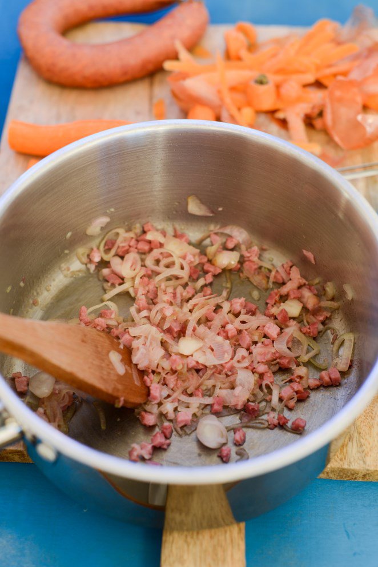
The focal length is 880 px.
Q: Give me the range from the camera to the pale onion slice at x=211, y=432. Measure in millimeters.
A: Roughly 494 mm.
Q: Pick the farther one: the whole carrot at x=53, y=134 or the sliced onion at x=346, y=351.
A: That's the whole carrot.
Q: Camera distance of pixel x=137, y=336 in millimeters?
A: 528 mm from the camera.
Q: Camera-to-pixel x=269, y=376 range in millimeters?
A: The depth is 515 mm.
